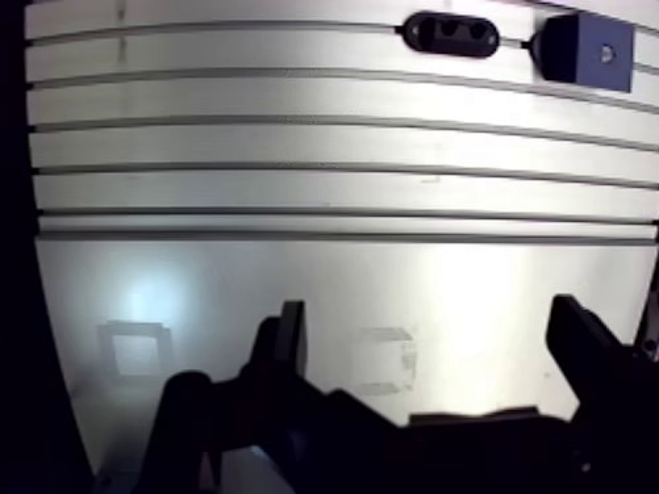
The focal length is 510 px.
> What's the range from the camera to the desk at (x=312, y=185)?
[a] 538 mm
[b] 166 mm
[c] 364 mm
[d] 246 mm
[a] 538 mm
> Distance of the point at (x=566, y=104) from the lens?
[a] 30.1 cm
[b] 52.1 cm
[b] 52.1 cm
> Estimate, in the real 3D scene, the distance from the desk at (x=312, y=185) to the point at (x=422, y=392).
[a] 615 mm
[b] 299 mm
[b] 299 mm
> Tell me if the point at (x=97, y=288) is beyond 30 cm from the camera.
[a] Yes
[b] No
[a] Yes
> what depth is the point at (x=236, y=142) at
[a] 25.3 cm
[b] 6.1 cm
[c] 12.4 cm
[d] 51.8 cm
[d] 51.8 cm
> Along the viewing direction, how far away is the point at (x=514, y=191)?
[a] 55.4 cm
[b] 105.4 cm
[a] 55.4 cm
